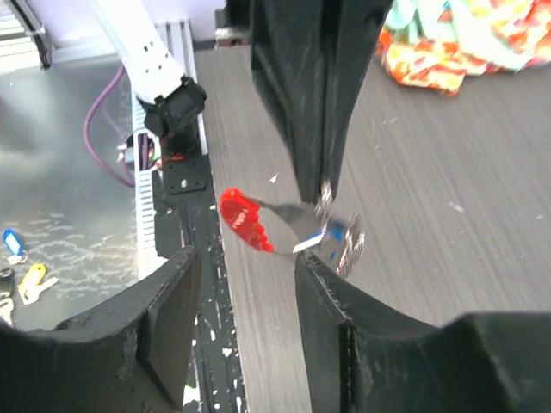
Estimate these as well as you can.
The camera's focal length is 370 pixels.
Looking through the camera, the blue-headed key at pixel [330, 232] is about 18.2 centimetres away.
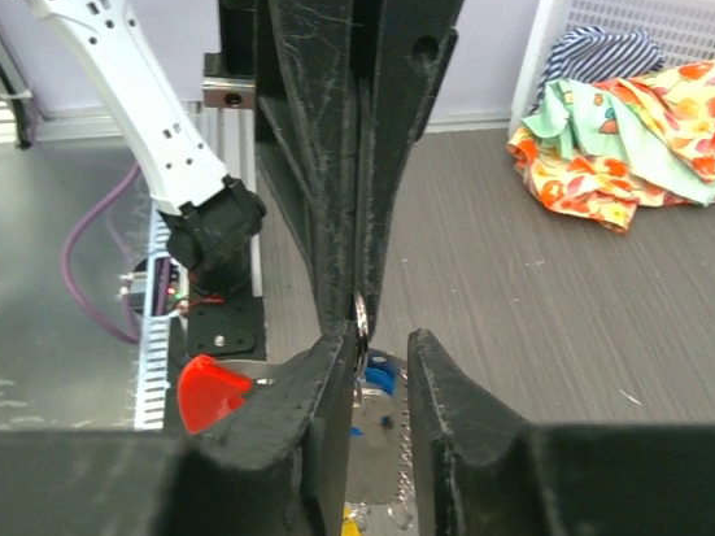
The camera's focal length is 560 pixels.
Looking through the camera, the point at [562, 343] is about 61.0 centimetres away.
